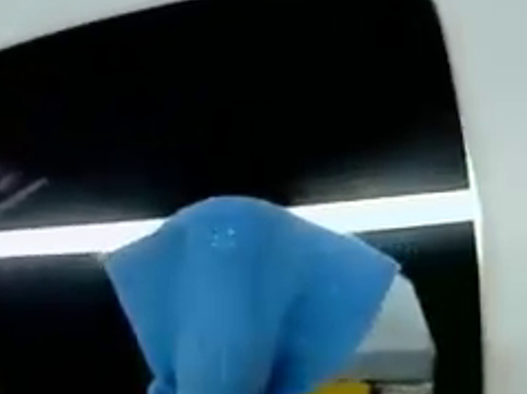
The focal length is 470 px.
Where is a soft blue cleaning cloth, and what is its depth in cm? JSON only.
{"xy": [249, 302], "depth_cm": 10.1}
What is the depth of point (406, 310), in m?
0.119
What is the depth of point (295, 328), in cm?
10.4
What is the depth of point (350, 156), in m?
0.133
